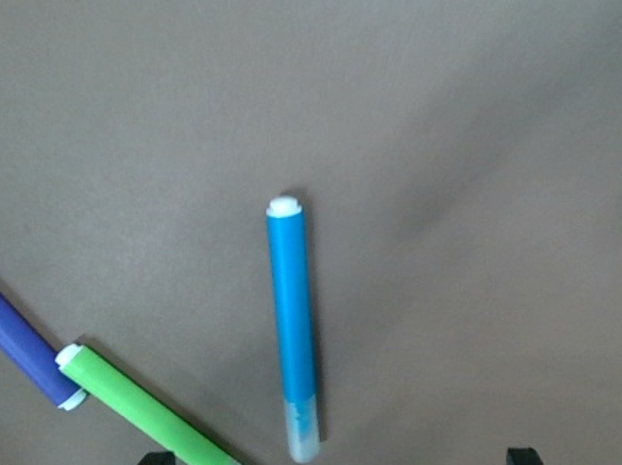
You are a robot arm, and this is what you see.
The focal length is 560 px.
(1) On a centred gripper, which side is a bumper pad against the green marker @ [167, 429] least needed, right or left?
Solution: right
(2) Seen from the camera, which direction should I sweep my arm to get from the blue marker @ [294, 324] over to the green marker @ [167, 429]: left or right?
Solution: left
